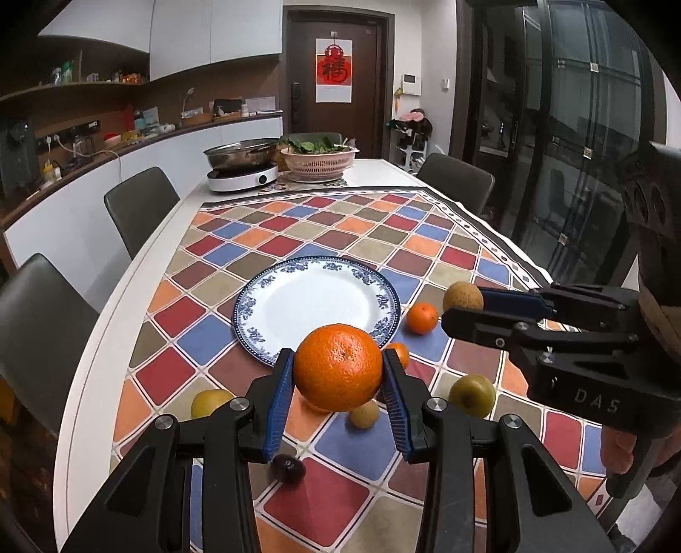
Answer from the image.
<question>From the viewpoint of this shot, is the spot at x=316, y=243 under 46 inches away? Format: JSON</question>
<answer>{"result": true}</answer>
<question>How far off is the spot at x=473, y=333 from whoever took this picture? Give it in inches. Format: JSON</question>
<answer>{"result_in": 4.8}</answer>
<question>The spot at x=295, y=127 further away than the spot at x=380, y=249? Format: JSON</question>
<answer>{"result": true}</answer>
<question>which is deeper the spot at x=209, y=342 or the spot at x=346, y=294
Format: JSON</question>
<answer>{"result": "spot at x=346, y=294"}</answer>
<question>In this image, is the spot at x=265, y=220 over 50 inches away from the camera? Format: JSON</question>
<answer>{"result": false}</answer>
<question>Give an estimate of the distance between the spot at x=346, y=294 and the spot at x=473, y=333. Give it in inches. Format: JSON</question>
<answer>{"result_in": 10.2}</answer>
